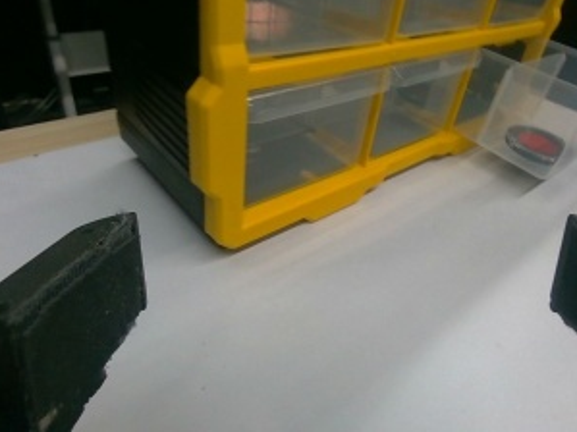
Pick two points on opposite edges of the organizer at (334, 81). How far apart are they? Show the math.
Physical size ≈ 32.8 cm
Opposite edges: (118, 108), (541, 108)
Size in the image = 541 − 118 = 423 px
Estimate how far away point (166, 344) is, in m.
0.218
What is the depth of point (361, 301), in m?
0.258
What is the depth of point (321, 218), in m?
0.317
